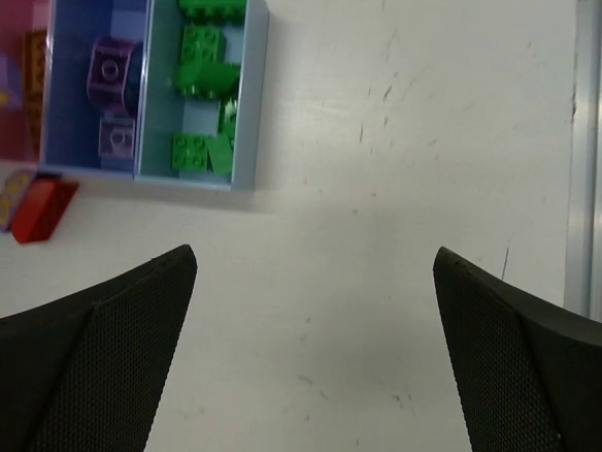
Sweeping your gaze down the frame from its upper edge, which would you notice first, the purple lego @ column 113, row 54 or the red lego @ column 46, row 199? Format: JSON
=> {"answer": "the purple lego"}
If the purple lego @ column 113, row 54 must end up exactly halfway across the photo, which way does it travel, left or right? Format: JSON
=> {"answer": "right"}
Measuring the gap starting at the purple lego @ column 113, row 54 and ending at the gripper, which direction would the ruler point, from the camera's view, right or left? Format: JSON
=> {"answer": "right"}
